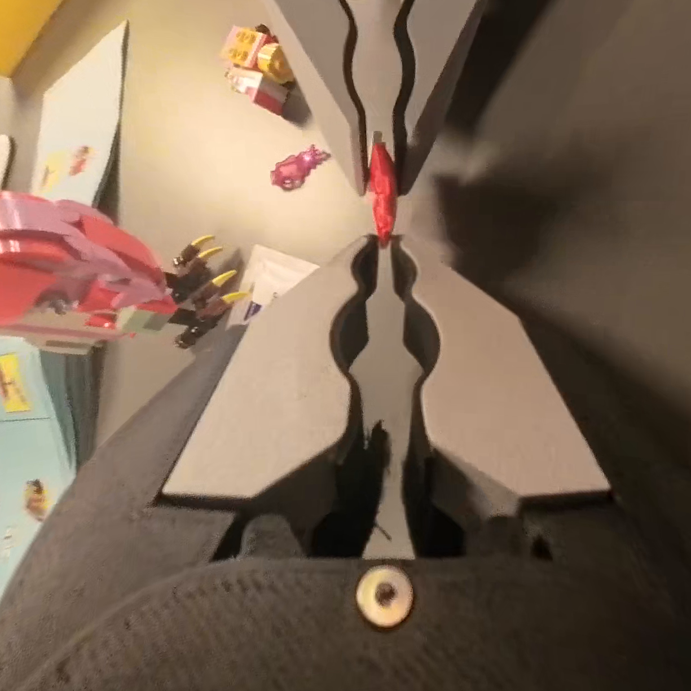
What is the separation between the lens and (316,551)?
0.552 feet

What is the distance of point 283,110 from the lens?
0.204 m

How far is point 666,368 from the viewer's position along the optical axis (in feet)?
0.354

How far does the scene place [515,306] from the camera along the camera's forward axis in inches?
5.21

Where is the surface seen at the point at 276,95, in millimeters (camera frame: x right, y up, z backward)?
(-31, 115, -197)

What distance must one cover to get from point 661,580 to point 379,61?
0.188 metres

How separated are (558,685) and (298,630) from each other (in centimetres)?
2.6

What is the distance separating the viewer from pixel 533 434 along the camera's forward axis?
73 millimetres

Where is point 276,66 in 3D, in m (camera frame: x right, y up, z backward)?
(-0.030, 0.125, -0.191)

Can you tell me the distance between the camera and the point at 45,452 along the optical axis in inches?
11.23

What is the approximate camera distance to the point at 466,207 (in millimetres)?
144

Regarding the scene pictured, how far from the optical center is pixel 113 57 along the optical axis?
31.7 cm

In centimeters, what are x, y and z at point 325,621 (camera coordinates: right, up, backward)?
(-0.1, -2.8, -5.3)

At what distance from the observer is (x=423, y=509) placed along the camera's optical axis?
147mm
